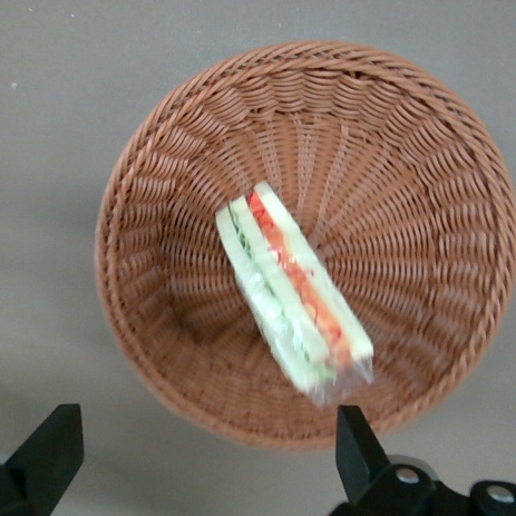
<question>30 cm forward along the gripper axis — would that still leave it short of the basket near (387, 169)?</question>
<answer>nope</answer>
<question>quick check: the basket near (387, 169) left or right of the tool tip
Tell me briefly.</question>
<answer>Measured against the claw, the basket near (387, 169) lies right.</answer>
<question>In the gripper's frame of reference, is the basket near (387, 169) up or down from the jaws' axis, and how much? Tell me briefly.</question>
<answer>It's 10.2 cm up in the gripper's frame.</answer>
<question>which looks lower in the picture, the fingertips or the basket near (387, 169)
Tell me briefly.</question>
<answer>The fingertips are lower in the picture.</answer>
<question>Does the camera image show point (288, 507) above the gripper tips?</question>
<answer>Nope.</answer>
